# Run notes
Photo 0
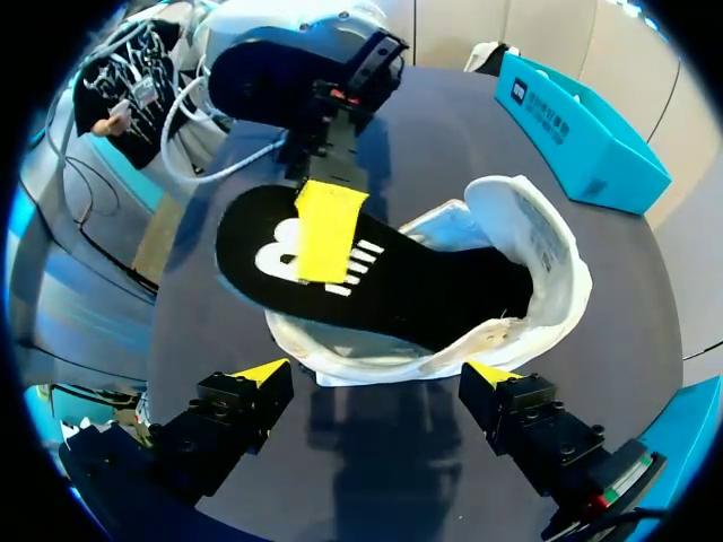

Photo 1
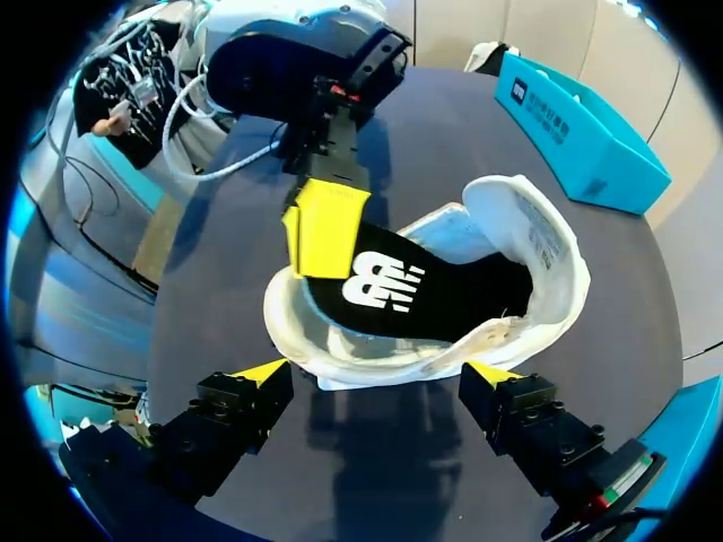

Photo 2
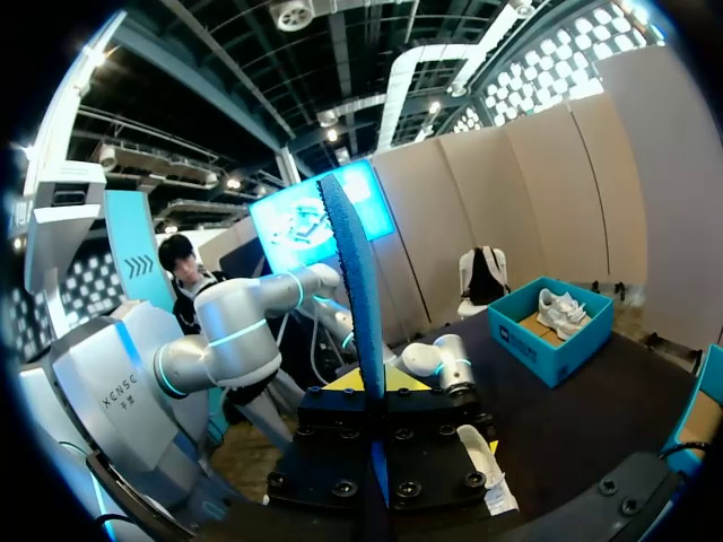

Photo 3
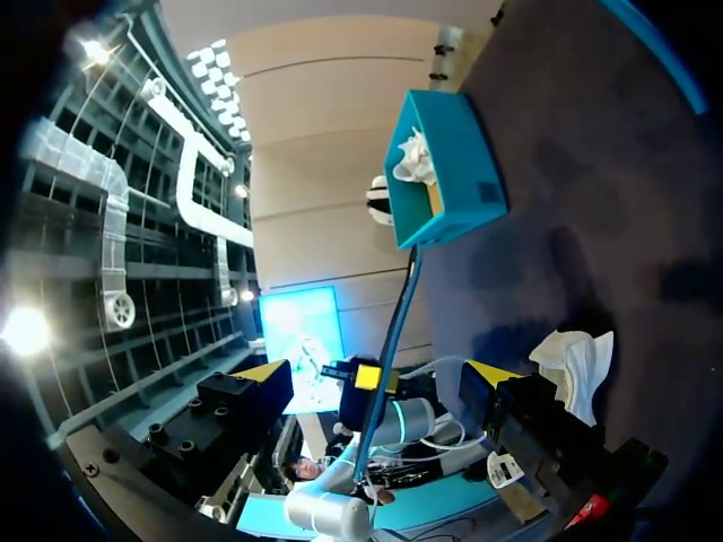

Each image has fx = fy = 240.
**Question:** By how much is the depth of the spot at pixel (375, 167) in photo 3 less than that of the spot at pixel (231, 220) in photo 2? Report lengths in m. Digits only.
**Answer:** 3.420

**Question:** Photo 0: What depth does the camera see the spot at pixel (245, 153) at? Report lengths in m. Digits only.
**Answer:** 0.347

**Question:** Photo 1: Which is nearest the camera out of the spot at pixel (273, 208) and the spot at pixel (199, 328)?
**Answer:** spot at pixel (199, 328)

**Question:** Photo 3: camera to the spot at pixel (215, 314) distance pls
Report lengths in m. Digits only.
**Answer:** 4.896

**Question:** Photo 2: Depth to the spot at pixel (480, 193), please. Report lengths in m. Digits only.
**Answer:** 1.986

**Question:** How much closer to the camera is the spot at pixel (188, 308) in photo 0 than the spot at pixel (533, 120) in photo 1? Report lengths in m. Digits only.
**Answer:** 0.076

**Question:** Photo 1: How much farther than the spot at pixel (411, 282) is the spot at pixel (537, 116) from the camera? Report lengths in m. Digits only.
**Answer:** 0.155

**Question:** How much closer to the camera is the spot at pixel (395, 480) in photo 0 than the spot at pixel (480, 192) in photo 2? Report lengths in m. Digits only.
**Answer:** 1.829

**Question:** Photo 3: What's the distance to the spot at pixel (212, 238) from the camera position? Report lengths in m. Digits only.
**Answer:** 4.442

